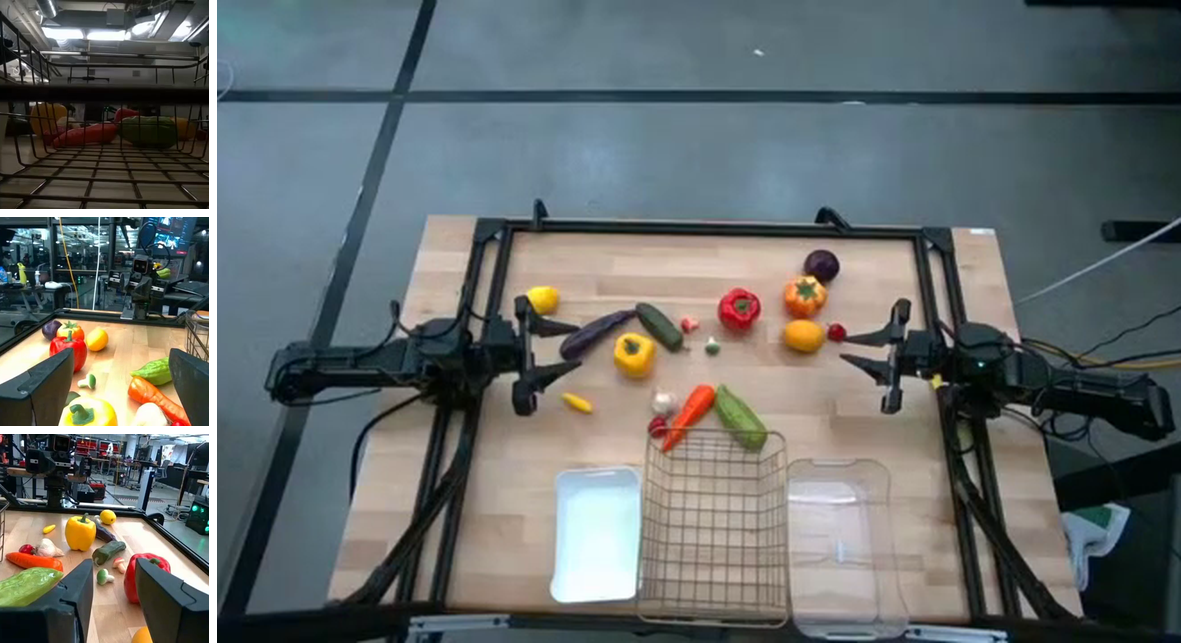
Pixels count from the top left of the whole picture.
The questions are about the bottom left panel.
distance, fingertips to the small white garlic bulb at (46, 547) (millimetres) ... 309
